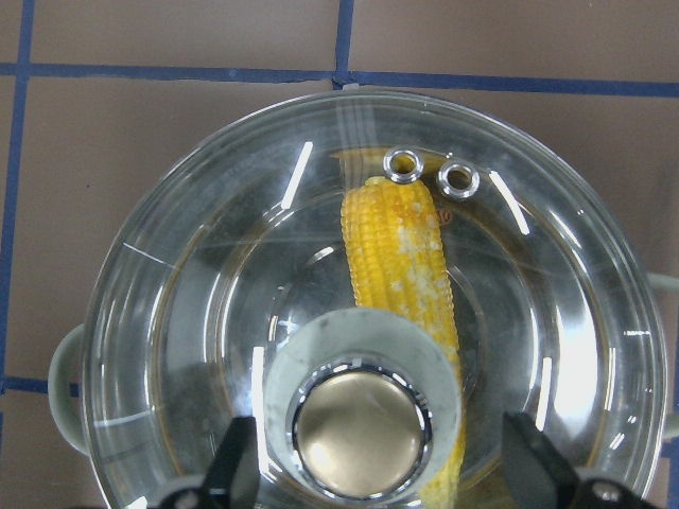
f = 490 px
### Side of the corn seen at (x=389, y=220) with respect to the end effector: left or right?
My answer: right.

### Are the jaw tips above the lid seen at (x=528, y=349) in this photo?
No.

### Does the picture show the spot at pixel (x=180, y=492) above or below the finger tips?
In the picture, the spot at pixel (x=180, y=492) is below the finger tips.

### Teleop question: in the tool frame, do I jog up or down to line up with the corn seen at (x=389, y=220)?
It's up in the gripper's frame.

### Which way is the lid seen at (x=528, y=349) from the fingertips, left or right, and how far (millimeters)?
It comes to 90 millimeters right.

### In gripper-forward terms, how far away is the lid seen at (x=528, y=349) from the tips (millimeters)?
108 millimeters.

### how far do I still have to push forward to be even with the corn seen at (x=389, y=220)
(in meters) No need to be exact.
Roughly 0.09 meters.

